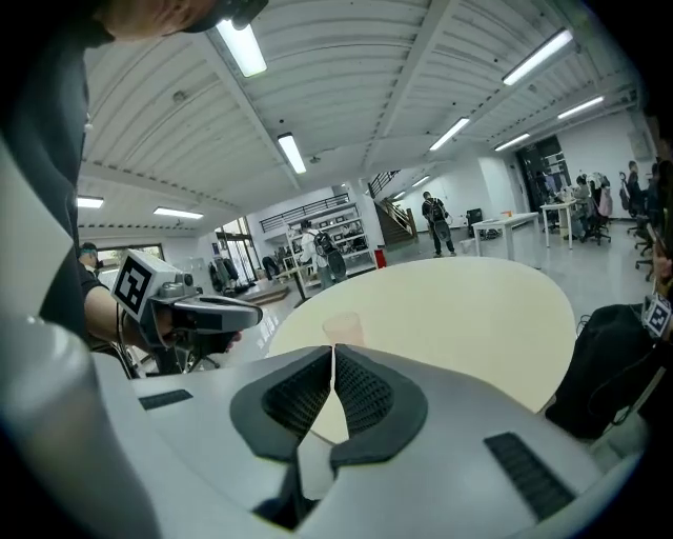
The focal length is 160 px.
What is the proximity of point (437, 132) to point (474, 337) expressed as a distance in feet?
14.708

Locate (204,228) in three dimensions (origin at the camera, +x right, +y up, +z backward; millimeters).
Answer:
(-3972, 1111, -4062)

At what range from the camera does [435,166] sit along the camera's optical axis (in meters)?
4.203

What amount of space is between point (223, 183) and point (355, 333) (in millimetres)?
3811

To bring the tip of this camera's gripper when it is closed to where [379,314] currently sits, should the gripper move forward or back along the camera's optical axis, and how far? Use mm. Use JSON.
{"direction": "forward", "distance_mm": 396}

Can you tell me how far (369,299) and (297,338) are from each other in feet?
1.070

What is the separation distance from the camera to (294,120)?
1844mm

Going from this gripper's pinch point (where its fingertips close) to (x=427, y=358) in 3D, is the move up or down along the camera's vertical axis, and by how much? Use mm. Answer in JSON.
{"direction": "down", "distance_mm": 132}

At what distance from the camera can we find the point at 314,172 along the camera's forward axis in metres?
3.651

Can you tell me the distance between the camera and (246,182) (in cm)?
302.8

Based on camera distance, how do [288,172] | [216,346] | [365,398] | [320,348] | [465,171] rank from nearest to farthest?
[365,398] < [320,348] < [216,346] < [288,172] < [465,171]

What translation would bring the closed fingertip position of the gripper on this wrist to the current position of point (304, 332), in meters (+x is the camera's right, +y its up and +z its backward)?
(-0.094, -0.179, -0.416)

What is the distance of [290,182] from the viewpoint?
372.1 centimetres

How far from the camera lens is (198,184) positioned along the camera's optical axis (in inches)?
91.86

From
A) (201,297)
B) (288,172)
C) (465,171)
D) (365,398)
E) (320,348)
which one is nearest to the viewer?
(365,398)

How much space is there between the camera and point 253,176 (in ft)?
9.503

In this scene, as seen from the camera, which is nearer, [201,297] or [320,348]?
[320,348]

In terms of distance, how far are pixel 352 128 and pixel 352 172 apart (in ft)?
5.268

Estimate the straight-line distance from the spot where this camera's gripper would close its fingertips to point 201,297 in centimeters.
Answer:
20.9

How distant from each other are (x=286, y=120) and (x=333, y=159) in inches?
65.27

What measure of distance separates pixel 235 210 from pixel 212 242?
1.560 m

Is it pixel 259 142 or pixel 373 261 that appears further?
pixel 373 261

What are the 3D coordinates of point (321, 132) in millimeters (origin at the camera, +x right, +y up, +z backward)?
(-210, 2294, -2277)

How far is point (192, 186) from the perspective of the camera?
90.79 inches

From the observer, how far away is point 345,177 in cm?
397.2

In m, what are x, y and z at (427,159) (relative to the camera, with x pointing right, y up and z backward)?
(2.811, 3.156, -3.842)

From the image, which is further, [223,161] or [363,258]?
[363,258]
